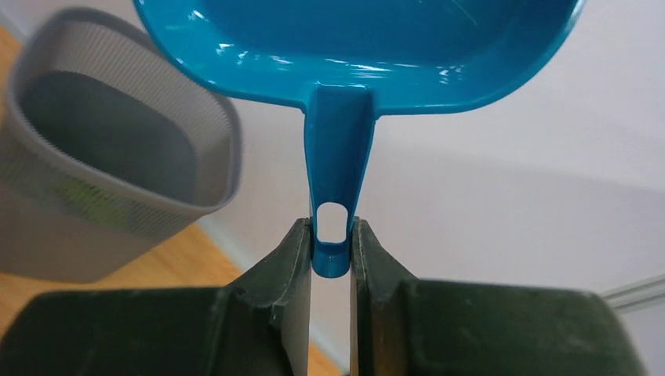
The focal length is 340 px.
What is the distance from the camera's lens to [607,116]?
48.7 centimetres

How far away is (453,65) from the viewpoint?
0.368 ft

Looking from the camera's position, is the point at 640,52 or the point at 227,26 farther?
the point at 640,52

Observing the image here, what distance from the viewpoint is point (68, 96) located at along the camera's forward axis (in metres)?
0.47

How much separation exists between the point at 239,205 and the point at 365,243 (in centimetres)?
64.2

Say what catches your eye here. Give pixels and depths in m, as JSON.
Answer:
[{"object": "bin", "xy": [86, 197], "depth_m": 0.334}, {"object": "dustpan", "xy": [353, 47], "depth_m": 0.112}]

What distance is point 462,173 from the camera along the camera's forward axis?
0.58 meters

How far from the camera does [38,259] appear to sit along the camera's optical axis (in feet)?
1.41

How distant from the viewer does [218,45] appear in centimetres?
11.0

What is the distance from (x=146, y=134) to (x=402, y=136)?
426 millimetres

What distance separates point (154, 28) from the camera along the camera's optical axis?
95 mm

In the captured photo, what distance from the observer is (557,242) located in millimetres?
594

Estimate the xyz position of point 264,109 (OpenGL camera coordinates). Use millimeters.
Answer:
(-117, 140, -611)

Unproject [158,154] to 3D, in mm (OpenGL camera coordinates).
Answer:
(-287, 53, -562)

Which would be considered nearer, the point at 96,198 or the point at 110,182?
the point at 110,182

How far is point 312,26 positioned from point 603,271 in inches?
28.56

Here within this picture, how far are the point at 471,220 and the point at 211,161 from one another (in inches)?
18.29

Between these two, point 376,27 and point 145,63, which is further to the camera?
point 145,63
